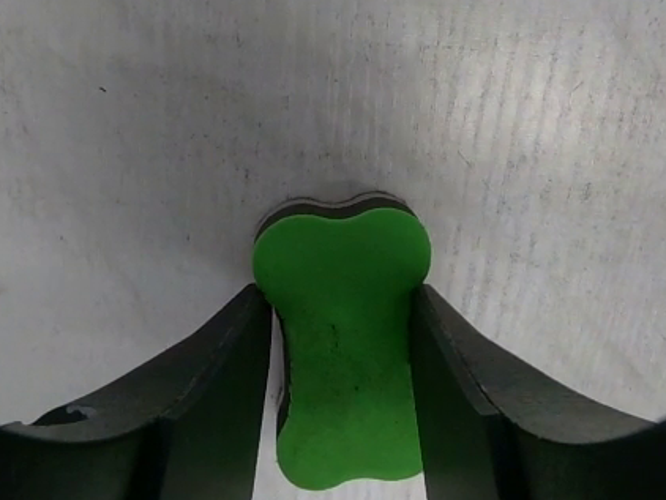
[INFO] the small green eraser observed depth: 5.6 inches
[INFO] the spot at pixel (x=455, y=207) range from camera: 5.9 inches
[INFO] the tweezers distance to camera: Not found
